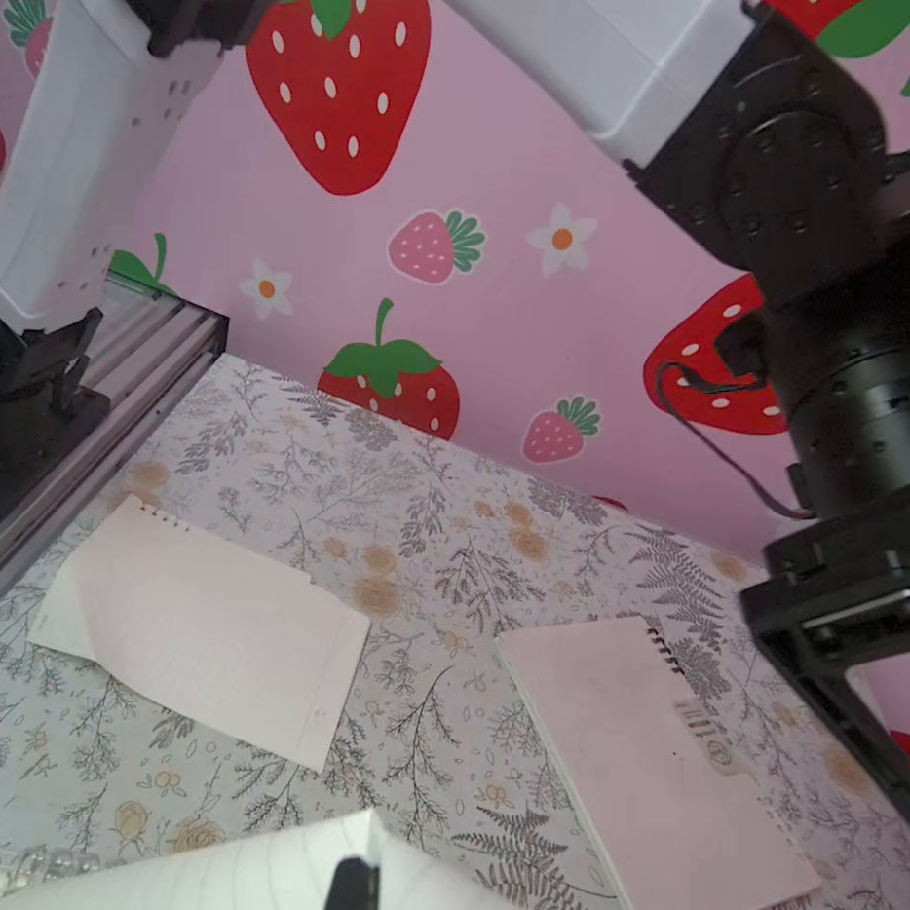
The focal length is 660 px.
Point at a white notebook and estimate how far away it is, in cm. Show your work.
Location: (207, 625)
Opposite edges: (64, 563), (348, 691)
Span in the image = sqrt((348 - 64)**2 + (691 - 563)**2) = 312 px
True span ~ 21.5 cm
Depth = focal length * true span / span in the image = 660 * 21.5 / 312 = 45.5 cm
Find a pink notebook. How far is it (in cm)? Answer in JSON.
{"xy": [701, 856], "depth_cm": 43.9}
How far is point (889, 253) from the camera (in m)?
0.216
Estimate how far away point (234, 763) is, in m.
0.396
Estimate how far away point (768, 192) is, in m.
0.220
